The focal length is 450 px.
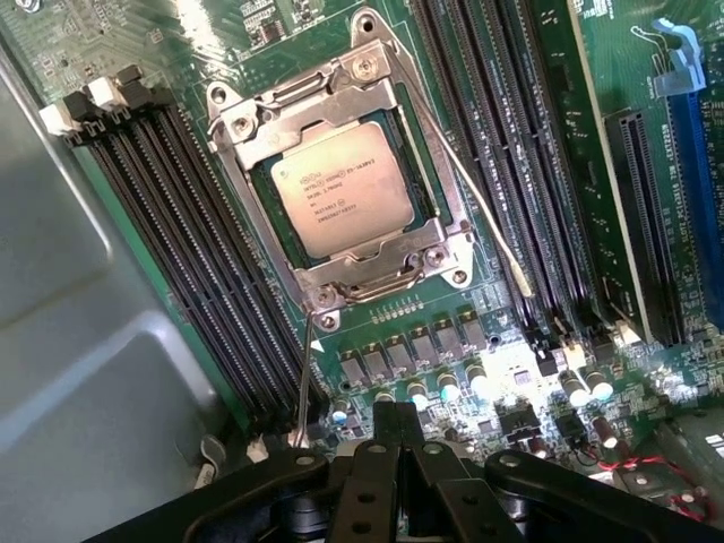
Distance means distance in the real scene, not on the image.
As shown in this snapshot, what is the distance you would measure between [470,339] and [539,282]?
0.03m

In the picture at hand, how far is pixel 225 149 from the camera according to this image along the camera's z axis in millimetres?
162

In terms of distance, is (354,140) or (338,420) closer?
(354,140)

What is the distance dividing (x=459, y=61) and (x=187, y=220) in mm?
113

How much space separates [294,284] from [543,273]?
9.6 cm

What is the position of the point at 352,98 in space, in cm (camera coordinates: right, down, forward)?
(-0.3, -5.9, 14.7)

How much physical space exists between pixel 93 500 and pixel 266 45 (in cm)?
15.4

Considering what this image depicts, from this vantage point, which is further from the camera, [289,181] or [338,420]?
[338,420]

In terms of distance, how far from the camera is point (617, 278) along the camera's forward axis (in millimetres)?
149

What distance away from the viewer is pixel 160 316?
0.19m

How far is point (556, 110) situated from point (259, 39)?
10.2 cm

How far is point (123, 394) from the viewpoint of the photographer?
0.16 meters

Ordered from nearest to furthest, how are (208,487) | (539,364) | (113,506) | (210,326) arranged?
(208,487) < (113,506) < (539,364) < (210,326)

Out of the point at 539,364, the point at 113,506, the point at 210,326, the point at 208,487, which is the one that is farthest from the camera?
the point at 210,326

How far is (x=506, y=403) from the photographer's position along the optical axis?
0.635ft

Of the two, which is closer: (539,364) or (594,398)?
(539,364)

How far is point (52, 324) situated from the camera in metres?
0.14

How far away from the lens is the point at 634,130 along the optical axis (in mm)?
142

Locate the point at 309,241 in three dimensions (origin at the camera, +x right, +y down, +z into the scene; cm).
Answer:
(-1.9, -1.3, 16.5)

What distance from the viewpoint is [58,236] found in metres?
0.15

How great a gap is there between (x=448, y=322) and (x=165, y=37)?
0.15 m

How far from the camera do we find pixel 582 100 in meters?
0.12

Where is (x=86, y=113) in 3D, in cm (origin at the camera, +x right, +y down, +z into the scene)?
(-9.0, -5.3, 14.3)
